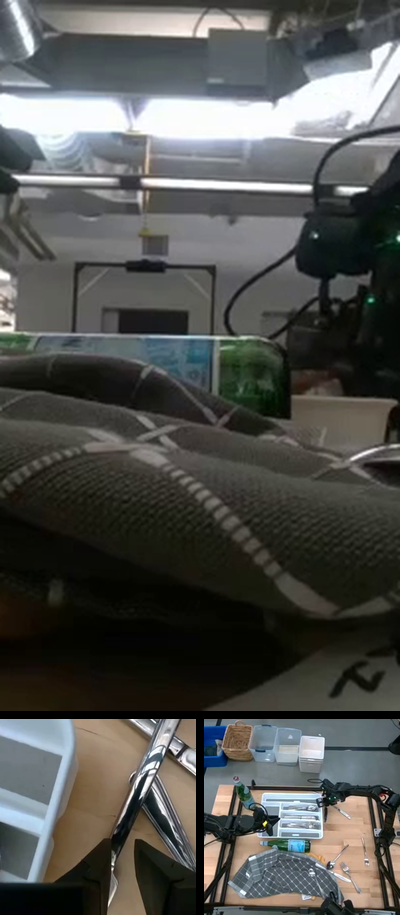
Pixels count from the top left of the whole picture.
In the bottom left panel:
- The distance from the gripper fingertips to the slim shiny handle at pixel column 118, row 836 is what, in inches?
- 0.4 inches
